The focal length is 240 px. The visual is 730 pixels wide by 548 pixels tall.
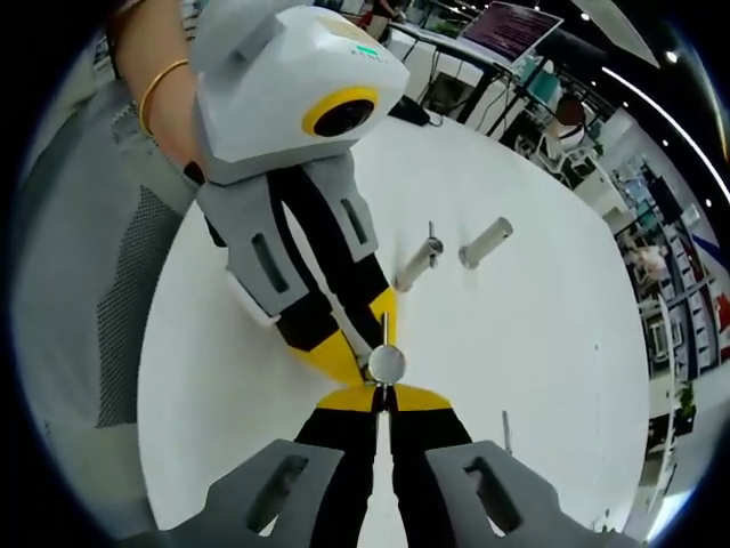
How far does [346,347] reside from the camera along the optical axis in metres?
0.113

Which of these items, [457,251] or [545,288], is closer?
[457,251]

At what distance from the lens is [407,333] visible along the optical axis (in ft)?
0.633

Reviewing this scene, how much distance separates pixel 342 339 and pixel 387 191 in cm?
19.6

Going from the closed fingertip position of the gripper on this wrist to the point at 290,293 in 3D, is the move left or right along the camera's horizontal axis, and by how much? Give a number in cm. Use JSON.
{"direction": "left", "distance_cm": 4.0}

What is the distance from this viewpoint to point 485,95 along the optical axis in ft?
4.397

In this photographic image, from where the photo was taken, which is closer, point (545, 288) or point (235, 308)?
point (235, 308)

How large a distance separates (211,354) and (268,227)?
0.118 m

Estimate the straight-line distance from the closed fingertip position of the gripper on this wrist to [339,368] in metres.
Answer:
0.032

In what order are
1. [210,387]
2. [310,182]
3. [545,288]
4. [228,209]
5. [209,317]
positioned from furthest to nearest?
1. [545,288]
2. [209,317]
3. [210,387]
4. [310,182]
5. [228,209]

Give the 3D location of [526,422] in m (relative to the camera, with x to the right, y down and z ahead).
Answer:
(0.158, 0.152, 0.185)

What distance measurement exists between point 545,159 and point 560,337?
2.178m

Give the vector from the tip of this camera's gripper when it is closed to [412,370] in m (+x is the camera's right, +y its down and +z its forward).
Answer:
(0.024, 0.011, 0.055)

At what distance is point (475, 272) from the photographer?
0.246 m

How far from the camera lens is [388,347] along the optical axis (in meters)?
0.123

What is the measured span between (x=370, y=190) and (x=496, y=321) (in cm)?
19.4

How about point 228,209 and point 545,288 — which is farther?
point 545,288

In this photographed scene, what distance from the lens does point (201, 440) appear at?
0.353 ft

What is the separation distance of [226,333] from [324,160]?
0.136m

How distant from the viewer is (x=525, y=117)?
1.474m

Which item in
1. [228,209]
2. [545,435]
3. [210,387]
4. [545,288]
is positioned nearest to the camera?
[228,209]

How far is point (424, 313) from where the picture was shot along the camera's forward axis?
0.206 m

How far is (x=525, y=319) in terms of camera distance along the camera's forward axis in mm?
242

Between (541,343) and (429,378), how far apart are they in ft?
0.542

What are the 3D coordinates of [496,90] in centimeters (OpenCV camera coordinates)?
(92.1, -144.7, 126.5)

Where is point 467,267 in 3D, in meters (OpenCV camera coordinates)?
(0.096, -0.012, 0.245)

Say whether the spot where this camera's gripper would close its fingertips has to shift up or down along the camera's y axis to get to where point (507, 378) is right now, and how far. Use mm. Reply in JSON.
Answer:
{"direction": "down", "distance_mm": 37}
